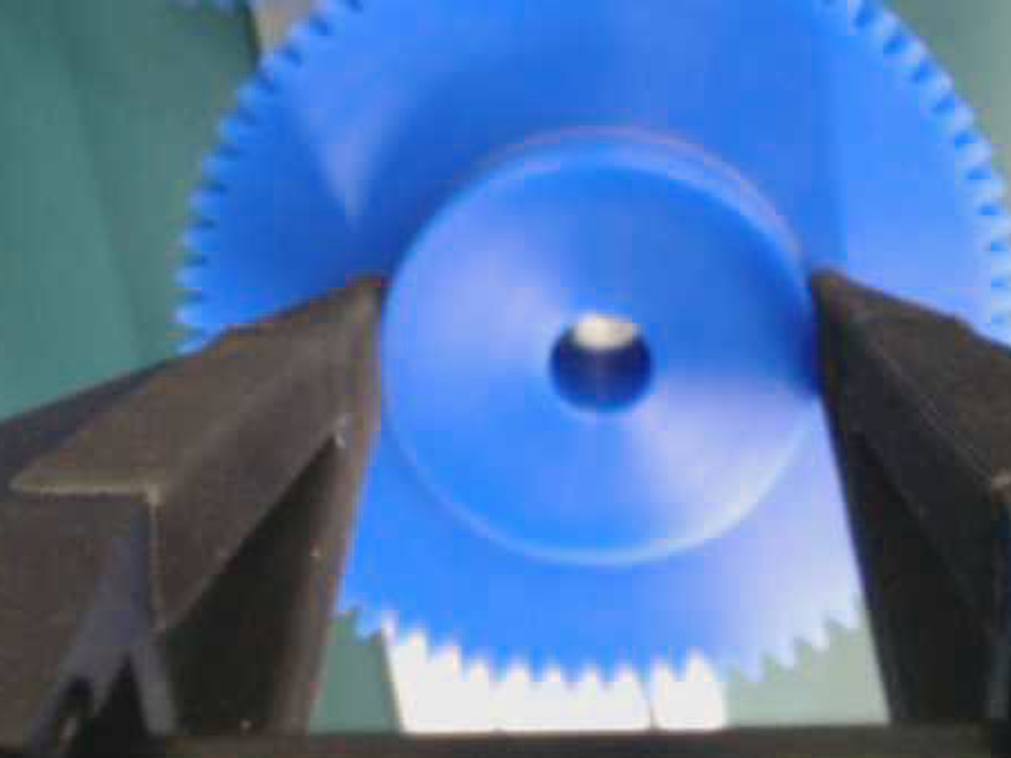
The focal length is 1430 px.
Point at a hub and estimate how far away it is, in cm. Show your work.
Pixel: (604, 364)
Endpoints: (384, 347), (810, 347)
Apparent size = 810 - 384 = 426 px
True size ≈ 4.6 cm
Distance from the camera = focal length * true size / apparent size = 1430 * 4.6 / 426 = 15.4 cm
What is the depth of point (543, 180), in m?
0.150
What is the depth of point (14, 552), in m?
0.091
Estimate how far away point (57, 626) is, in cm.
8.7
